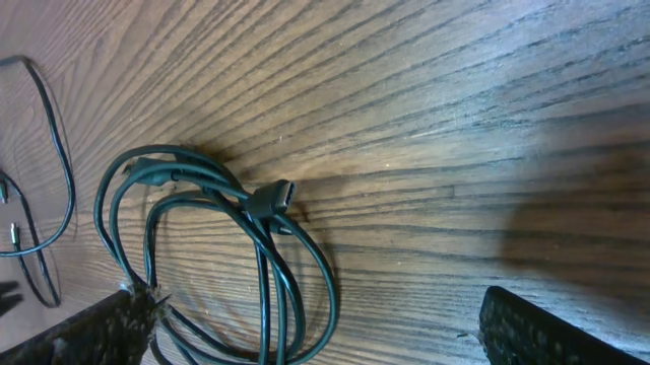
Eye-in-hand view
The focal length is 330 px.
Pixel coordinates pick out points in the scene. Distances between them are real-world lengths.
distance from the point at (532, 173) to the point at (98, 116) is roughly 29 centimetres
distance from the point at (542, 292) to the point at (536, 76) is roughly 7 centimetres
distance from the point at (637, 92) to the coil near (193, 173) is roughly 17 centimetres
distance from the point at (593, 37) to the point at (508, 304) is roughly 7 centimetres
